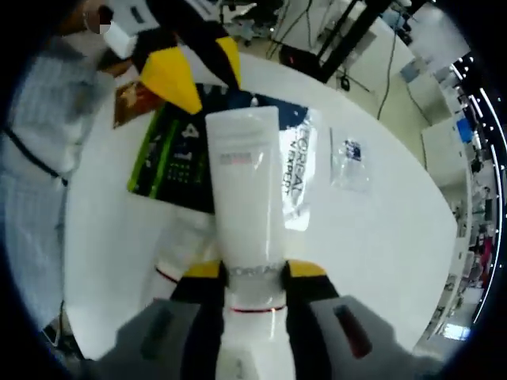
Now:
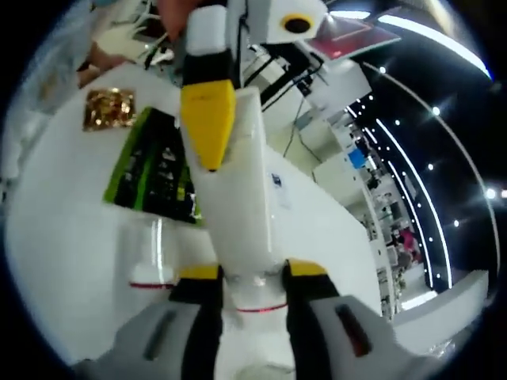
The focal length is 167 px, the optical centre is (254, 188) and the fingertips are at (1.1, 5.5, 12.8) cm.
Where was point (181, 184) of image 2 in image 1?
[201, 164]
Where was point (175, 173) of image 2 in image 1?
[194, 153]
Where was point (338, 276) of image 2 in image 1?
[398, 280]
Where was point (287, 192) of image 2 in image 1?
[367, 168]
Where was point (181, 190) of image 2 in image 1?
[200, 172]
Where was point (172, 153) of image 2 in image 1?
[194, 129]
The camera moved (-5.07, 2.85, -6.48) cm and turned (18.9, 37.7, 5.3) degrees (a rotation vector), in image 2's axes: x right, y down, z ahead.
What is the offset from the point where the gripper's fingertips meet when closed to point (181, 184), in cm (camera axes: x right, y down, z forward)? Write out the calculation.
Same point in image 1: (201, 164)
Lens distortion: small
With the camera's turn undone = (201, 164) rotated by (-18.9, -37.7, -5.3) degrees = (8, 242)
Shift in x = 8 - 181 = -173 px
Pixels from centre = 8 - 254 = -246 px
Depth = (focal length * move right - pixels from centre * move ahead) / shift = (167 * (-5.07) - (-246) * (-6.48)) / (-173) = (-846.69 - 1594.08) / (-173) = -2440.77 / (-173) = 14.1 cm
Right of the camera ~ -6.5 cm
Down from the camera ~ -0.4 cm
Offset = (right, down, depth) - fingertips = (-6.5, -0.4, 14.1) - (1.1, 5.5, 12.8) = (-7.6, -5.9, 1.3) cm
Would the fingertips close on that exact spot? no
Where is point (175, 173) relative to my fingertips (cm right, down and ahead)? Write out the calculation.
Same point in image 1: (194, 153)
Lens distortion: small
With the camera's turn undone = (194, 153) rotated by (-18.9, -37.7, -5.3) degrees = (-8, 224)
Shift in x = -8 - 175 = -183 px
Pixels from centre = -8 - 254 = -262 px
Depth = (focal length * move right - pixels from centre * move ahead) / shift = (167 * (-5.07) - (-262) * (-6.48)) / (-183) = (-846.69 - 1697.76) / (-183) = -2544.45 / (-183) = 13.9 cm
Right of the camera ~ -7.1 cm
Down from the camera ~ -1.4 cm
Offset = (right, down, depth) - fingertips = (-7.1, -1.4, 13.9) - (1.1, 5.5, 12.8) = (-8.2, -6.9, 1.1) cm
Would the fingertips close on that exact spot? no
